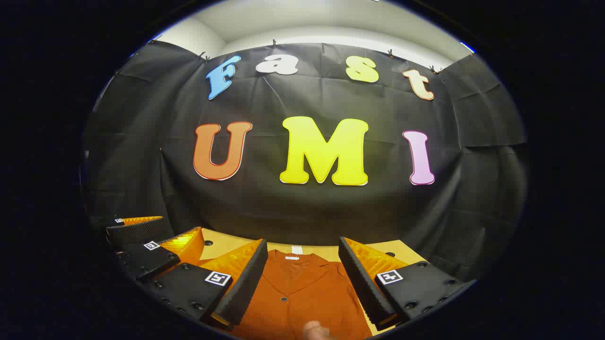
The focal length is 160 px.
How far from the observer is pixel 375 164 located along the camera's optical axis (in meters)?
0.587

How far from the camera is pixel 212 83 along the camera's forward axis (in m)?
0.586

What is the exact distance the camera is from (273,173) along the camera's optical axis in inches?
23.47

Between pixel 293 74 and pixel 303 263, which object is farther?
pixel 293 74

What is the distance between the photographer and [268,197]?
60.1 centimetres

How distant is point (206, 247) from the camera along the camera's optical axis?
0.492 meters

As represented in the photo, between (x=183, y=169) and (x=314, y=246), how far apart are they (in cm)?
78.1

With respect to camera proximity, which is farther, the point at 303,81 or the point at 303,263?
the point at 303,81

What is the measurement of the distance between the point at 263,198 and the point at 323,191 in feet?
0.802

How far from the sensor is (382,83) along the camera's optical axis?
613 mm

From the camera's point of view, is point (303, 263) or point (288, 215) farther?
point (288, 215)

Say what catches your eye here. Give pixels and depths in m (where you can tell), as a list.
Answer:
- garment (302, 292)
- table (227, 243): 0.578 m

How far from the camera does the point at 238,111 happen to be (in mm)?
622

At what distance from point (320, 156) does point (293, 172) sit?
0.127 metres

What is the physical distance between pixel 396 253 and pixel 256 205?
0.708m

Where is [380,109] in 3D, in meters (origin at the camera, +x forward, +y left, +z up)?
(0.602, -0.372, 0.351)

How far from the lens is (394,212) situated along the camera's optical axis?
2.008 ft

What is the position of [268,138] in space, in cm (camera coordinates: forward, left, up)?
(59.9, 14.7, 16.8)
